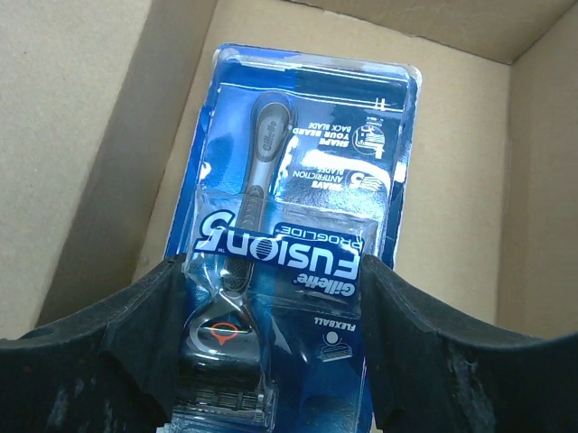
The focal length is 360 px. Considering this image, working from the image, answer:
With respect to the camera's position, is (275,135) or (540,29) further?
(540,29)

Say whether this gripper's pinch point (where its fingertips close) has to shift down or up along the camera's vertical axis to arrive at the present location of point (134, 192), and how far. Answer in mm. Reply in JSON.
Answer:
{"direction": "up", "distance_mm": 30}

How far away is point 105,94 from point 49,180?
0.033 m

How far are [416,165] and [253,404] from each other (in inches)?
5.59

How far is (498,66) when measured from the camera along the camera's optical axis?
21.3cm

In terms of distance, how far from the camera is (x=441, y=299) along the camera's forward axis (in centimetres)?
17.7

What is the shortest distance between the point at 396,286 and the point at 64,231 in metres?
0.097

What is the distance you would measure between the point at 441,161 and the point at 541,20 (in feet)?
0.283

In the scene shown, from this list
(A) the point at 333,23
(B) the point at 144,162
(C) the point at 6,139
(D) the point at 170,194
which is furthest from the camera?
(A) the point at 333,23

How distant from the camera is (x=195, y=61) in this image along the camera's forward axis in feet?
0.599

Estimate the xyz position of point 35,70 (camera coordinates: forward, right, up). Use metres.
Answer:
(0.110, -0.081, 0.047)

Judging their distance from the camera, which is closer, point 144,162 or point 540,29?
point 144,162

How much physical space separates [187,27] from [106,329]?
0.466ft

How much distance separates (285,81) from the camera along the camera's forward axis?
16.0 cm

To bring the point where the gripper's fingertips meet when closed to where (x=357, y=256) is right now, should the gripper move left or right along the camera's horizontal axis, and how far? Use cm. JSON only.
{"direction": "right", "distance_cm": 2.9}

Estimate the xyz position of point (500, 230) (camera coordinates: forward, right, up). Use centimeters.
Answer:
(18.9, 11.3, -0.6)

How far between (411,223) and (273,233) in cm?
8.7

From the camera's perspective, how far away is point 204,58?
18.9 centimetres

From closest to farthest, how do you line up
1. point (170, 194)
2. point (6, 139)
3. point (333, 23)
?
point (6, 139), point (170, 194), point (333, 23)

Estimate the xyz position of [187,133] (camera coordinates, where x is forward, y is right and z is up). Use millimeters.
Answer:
(179, -53, 44)

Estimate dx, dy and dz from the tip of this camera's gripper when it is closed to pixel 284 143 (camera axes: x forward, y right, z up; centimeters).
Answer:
(0.4, 0.2, 5.2)

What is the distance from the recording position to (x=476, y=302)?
17.9 centimetres

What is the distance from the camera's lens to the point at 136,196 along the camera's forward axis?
0.143m

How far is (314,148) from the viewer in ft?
0.500

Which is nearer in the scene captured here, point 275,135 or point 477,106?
point 275,135

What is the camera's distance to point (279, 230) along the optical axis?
0.433 ft

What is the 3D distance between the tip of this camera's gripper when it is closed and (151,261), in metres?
0.060
